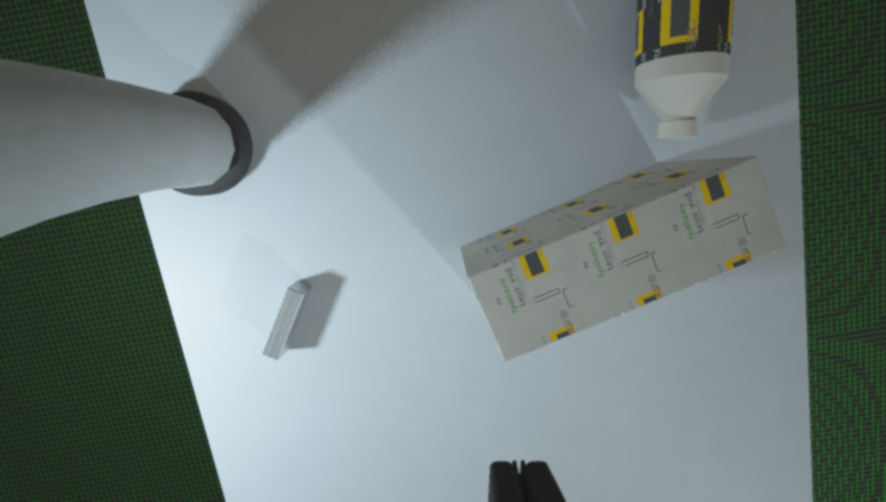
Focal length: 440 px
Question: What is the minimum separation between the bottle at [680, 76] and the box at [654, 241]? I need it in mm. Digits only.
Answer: 19

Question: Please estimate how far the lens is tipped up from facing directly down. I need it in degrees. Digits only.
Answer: 10

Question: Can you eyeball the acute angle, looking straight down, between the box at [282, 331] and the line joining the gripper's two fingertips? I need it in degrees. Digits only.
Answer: 67

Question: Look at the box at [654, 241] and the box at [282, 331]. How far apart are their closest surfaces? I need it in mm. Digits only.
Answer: 147

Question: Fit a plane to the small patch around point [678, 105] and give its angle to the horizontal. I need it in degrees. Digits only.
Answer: 44

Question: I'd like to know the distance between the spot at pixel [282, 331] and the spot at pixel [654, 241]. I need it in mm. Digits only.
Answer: 317

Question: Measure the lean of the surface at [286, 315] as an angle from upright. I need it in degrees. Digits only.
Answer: 90

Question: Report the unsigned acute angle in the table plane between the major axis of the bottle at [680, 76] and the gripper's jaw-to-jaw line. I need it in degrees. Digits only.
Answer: 88

